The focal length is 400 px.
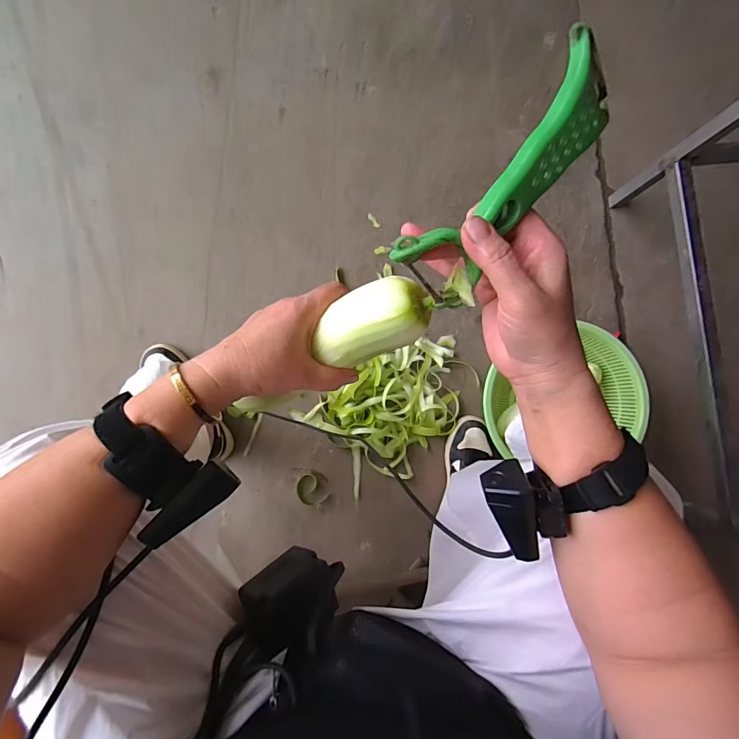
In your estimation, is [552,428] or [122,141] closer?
[552,428]

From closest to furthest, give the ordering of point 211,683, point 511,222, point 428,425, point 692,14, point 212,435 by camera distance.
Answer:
point 511,222 → point 211,683 → point 212,435 → point 428,425 → point 692,14

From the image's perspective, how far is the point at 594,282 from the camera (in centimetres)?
82.4

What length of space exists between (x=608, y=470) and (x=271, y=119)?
87.2cm

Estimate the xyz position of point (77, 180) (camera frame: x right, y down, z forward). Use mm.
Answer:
(-554, -359, 760)

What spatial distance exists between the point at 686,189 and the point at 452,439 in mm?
584

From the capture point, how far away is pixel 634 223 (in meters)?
0.847

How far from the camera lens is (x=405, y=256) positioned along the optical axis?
250 mm

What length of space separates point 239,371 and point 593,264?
798mm

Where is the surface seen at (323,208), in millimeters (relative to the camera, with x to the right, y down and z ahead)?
(-93, -325, 808)

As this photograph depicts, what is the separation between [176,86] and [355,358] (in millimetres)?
818

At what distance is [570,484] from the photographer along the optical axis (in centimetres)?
26.4

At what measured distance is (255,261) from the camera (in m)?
0.783

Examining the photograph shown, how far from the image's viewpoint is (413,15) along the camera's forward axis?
844 mm

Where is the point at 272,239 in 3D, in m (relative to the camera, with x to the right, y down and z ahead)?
(-0.191, -0.256, 0.791)

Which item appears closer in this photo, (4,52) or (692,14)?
(4,52)

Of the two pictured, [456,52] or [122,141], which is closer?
[122,141]

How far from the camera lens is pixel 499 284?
0.238 meters

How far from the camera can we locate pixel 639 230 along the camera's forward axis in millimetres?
841

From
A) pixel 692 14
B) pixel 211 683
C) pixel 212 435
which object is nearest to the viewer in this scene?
pixel 211 683

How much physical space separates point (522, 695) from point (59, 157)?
1072 millimetres

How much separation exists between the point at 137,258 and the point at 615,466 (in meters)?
0.820

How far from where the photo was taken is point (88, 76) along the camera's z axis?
2.529 ft
